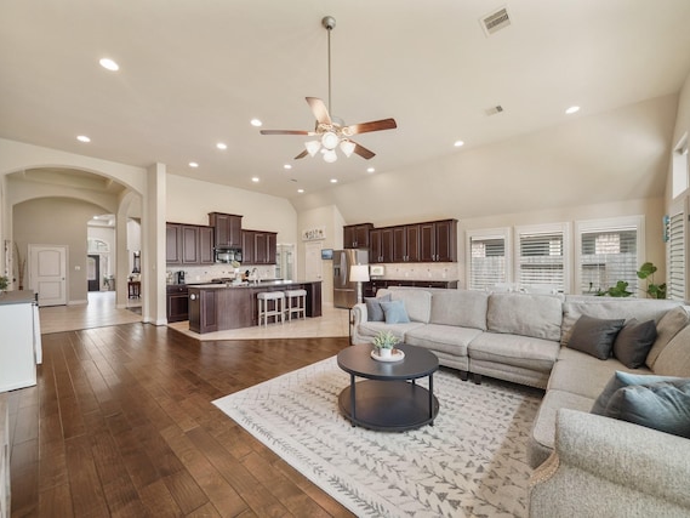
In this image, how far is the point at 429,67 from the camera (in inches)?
124

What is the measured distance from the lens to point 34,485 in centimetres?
175

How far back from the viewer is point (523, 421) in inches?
94.2

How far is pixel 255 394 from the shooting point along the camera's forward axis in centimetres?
293

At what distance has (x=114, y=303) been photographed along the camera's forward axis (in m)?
9.34

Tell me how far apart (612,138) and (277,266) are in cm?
837

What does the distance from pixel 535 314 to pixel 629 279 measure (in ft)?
11.9

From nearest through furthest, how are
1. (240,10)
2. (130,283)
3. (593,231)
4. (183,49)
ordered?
(240,10) → (183,49) → (593,231) → (130,283)

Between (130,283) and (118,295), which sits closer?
(118,295)

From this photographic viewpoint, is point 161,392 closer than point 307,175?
Yes

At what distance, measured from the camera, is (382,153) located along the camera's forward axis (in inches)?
226

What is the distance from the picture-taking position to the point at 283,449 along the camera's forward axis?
2092mm

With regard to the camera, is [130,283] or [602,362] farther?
[130,283]

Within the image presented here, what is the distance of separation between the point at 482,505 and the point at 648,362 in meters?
1.89

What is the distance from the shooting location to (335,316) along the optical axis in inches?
288

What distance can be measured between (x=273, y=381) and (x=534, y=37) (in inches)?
168

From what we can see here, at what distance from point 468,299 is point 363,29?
318cm

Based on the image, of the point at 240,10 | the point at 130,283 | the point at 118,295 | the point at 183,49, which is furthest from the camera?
the point at 130,283

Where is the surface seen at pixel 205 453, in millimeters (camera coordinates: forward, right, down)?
(2046, -969, 1347)

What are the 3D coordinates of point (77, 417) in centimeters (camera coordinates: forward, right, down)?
(251, -228, 135)

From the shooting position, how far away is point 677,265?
12.2ft

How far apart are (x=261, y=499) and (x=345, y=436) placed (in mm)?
745

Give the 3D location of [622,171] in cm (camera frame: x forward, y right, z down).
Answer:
(481, 454, -143)
